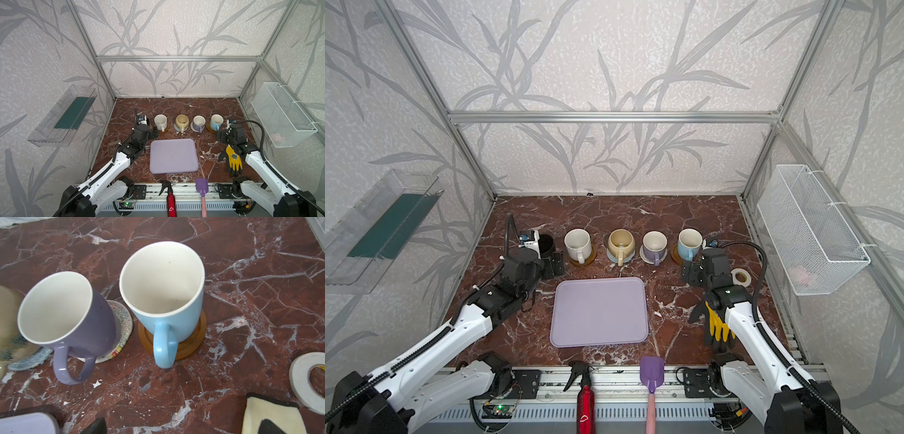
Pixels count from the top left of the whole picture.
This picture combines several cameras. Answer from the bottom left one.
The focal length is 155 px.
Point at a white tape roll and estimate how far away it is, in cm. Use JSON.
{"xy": [323, 383], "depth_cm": 20.4}
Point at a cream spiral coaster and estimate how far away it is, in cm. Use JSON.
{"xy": [123, 327], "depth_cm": 25.7}
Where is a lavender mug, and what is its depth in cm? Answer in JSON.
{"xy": [66, 313], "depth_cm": 22.4}
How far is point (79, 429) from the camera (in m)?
0.21
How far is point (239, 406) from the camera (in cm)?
20.6
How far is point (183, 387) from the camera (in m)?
0.22
